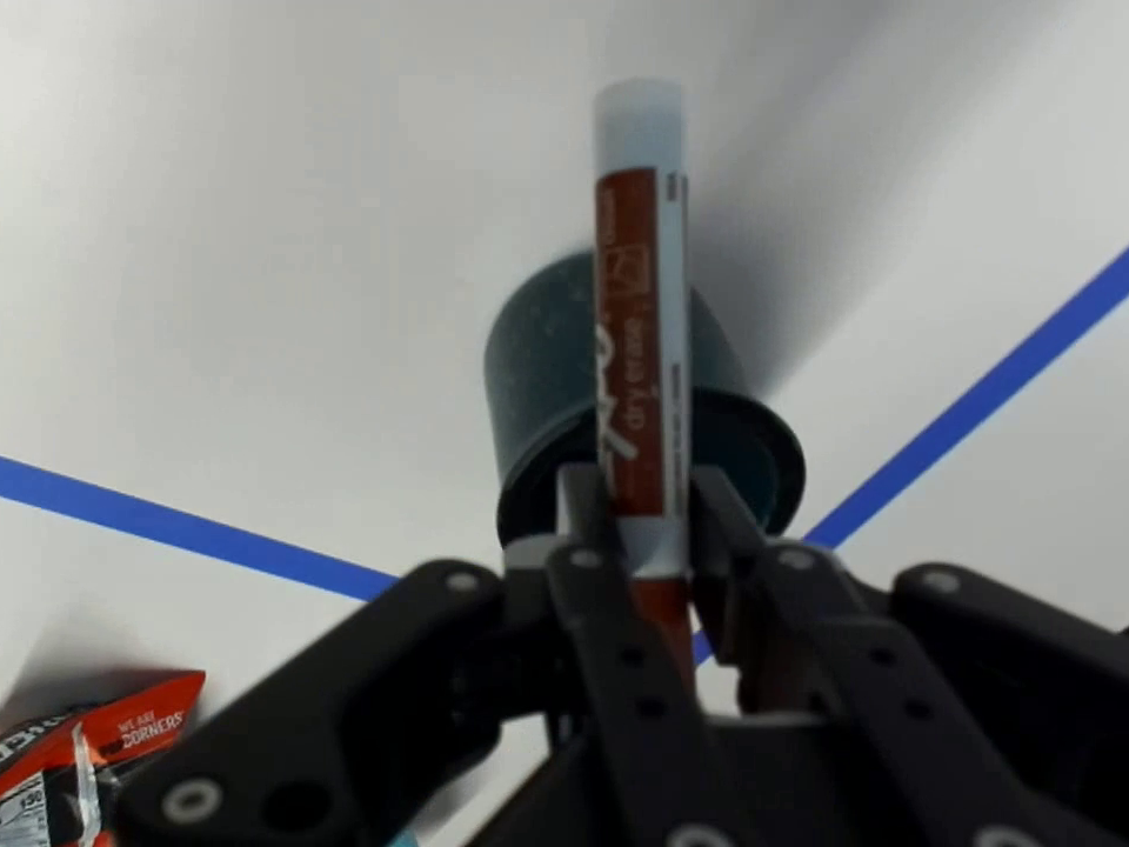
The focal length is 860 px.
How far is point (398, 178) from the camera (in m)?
0.309
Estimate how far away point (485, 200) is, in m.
0.318
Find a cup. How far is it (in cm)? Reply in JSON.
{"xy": [543, 352], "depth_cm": 30.9}
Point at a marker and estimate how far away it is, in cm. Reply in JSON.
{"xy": [642, 341], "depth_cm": 15.5}
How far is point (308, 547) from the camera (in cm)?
42.8
